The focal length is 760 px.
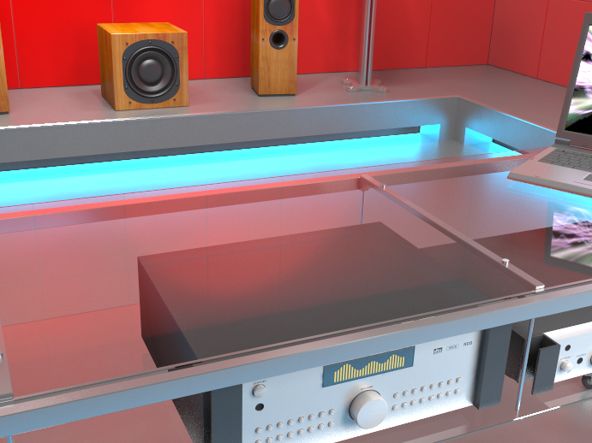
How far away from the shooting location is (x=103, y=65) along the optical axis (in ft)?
12.3

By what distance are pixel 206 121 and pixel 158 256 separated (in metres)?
2.63

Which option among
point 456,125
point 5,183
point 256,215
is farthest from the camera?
point 456,125

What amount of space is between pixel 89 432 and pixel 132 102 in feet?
9.13

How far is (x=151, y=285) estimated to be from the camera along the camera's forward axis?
976 mm

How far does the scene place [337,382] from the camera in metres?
0.96

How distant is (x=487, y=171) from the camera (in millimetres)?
1467

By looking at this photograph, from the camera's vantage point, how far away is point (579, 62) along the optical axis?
61.5 inches

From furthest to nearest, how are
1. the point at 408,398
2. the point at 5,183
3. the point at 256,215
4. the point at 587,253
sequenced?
the point at 5,183, the point at 256,215, the point at 587,253, the point at 408,398

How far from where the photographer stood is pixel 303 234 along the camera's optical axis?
115 centimetres

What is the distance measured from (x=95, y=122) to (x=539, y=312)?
9.04 feet

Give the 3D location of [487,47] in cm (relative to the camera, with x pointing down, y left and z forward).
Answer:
(-117, -129, 509)

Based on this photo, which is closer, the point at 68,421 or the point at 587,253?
the point at 68,421

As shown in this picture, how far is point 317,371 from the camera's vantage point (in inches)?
37.0

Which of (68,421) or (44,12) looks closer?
(68,421)

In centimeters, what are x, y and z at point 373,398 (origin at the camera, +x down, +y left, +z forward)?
(23, -10, 97)

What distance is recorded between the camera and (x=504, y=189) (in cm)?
137

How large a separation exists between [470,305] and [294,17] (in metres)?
3.16

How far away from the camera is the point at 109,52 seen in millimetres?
3569

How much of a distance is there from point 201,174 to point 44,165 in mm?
739

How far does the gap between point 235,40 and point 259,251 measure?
3.47 metres

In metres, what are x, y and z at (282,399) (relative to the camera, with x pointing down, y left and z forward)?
(0.22, 0.02, 0.93)

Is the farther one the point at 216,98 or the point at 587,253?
the point at 216,98
